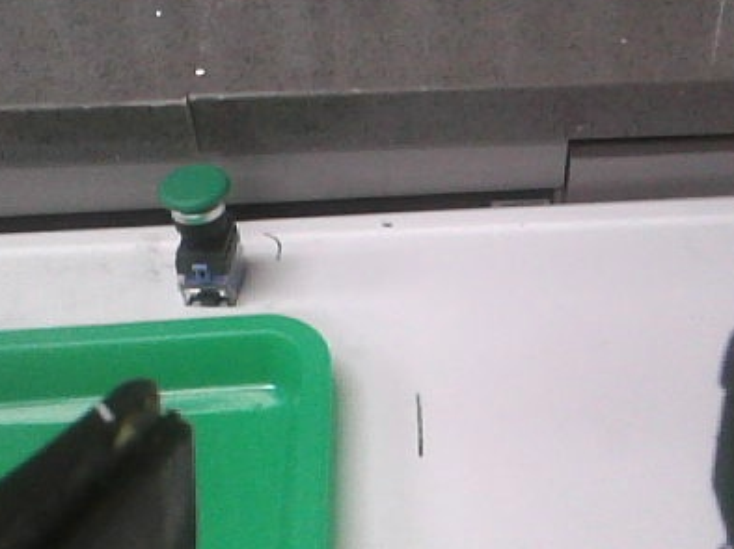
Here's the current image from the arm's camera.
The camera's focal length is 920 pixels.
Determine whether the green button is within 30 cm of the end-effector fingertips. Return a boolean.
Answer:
False
